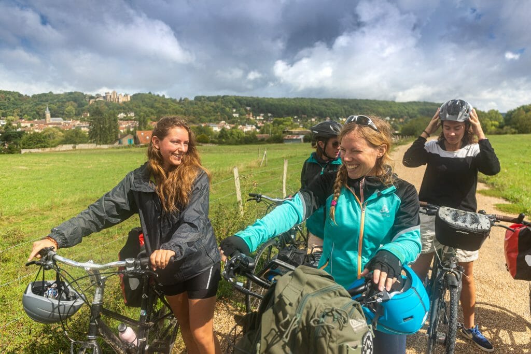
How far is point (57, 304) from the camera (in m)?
1.89
